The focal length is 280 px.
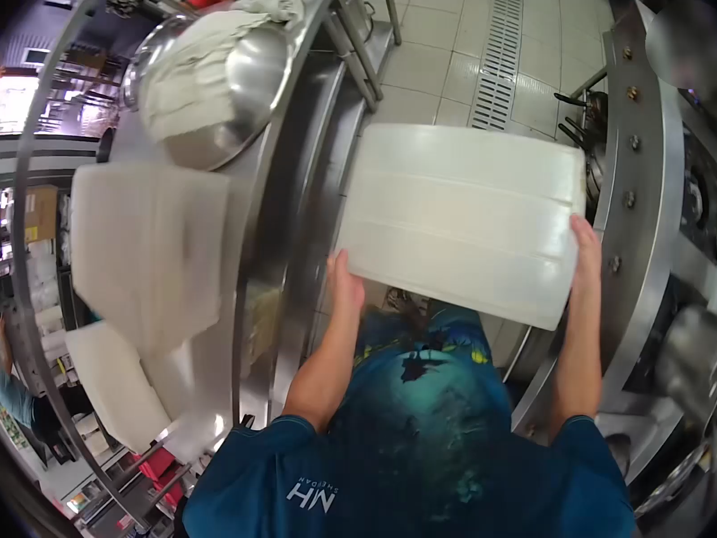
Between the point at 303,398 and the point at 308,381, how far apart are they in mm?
31

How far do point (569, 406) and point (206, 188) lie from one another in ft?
2.234

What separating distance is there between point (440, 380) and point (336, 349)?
0.182m

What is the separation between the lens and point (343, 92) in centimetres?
95.9

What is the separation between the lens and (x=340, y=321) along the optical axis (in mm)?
485

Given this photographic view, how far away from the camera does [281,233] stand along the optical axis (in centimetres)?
79.8

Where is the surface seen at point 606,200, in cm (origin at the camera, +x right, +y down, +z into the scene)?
(71.5, -19.6, 53.8)

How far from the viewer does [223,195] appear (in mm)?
474

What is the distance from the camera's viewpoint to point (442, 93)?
3.574 ft

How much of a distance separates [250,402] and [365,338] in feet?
2.173

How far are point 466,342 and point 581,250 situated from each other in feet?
1.024

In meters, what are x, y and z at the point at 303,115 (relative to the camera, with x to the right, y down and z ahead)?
(-0.168, -0.453, 0.718)

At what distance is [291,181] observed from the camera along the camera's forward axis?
0.764m

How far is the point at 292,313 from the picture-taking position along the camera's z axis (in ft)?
3.730

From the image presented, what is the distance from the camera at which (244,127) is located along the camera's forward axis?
1.472 feet

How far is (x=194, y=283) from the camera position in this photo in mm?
441

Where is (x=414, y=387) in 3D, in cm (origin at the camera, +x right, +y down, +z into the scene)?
(7.6, 16.4, 35.4)
